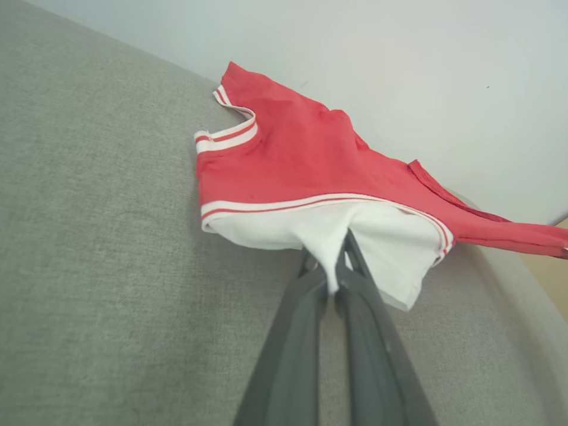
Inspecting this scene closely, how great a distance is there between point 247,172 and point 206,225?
0.077 metres

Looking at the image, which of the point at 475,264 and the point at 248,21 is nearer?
the point at 475,264

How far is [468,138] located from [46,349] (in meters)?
0.863

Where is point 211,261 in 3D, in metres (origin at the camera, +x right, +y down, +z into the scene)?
(-0.043, 0.030, 0.178)

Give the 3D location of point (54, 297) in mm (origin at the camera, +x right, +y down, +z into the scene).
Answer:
(-101, 37, 133)

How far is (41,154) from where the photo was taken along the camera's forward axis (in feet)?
0.572

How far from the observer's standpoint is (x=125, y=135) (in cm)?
21.4

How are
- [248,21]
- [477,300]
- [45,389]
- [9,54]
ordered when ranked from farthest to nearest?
1. [248,21]
2. [477,300]
3. [9,54]
4. [45,389]

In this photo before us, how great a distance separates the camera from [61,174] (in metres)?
0.172

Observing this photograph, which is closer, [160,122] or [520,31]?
[160,122]

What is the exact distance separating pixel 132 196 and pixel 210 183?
1.82 inches

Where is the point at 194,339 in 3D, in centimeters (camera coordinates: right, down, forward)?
(-4.5, 6.4, 14.8)

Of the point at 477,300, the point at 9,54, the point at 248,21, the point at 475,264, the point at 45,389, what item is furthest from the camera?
the point at 248,21

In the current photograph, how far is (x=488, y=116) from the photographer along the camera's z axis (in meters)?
0.660

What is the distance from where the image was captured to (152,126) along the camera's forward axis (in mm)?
235

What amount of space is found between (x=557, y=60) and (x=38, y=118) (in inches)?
36.02

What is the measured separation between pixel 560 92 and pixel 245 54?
77.4cm

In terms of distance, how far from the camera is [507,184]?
0.850 metres

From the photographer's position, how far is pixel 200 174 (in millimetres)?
212

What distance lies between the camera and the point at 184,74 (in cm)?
33.7

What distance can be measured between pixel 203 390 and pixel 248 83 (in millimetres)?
312

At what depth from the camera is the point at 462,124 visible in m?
0.669

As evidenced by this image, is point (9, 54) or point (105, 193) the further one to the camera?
point (9, 54)
